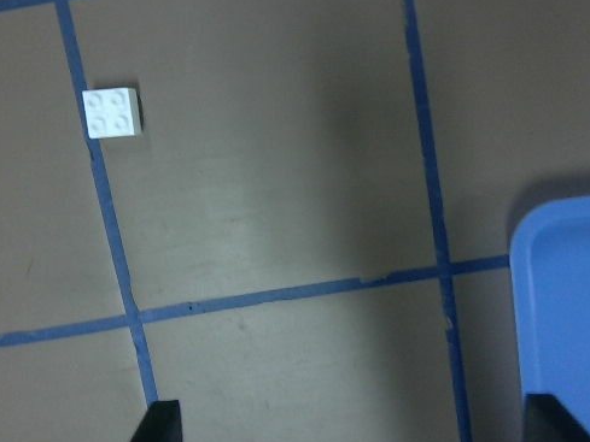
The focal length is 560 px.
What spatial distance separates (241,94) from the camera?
409mm

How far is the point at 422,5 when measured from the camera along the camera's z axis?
39.3 cm

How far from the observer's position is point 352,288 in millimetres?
434

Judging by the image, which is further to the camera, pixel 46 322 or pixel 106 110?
pixel 46 322

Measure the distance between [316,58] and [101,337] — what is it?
0.274 meters

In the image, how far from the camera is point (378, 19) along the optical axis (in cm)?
39.6

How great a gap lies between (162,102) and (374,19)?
165 millimetres

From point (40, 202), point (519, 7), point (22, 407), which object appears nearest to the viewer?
point (519, 7)

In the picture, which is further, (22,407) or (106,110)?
(22,407)

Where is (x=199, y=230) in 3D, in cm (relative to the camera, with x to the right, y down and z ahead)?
(-7.3, 0.7, 42.9)

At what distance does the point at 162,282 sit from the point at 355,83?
0.211m

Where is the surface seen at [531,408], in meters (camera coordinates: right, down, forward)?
(0.059, 0.047, 0.139)

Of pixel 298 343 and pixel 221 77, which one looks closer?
pixel 221 77

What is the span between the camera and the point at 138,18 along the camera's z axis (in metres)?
0.400

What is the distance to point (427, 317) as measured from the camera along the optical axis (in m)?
0.436

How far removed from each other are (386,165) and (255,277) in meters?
0.132

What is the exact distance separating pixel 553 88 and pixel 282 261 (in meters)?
0.236

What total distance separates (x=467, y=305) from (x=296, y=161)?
17.3 centimetres

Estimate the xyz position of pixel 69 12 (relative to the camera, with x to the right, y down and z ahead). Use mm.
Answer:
(-162, -150, 401)

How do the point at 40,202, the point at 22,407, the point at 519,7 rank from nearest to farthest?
the point at 519,7 < the point at 40,202 < the point at 22,407

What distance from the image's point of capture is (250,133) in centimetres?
41.4

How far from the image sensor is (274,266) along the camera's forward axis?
43.3cm

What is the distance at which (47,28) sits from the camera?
1.323ft
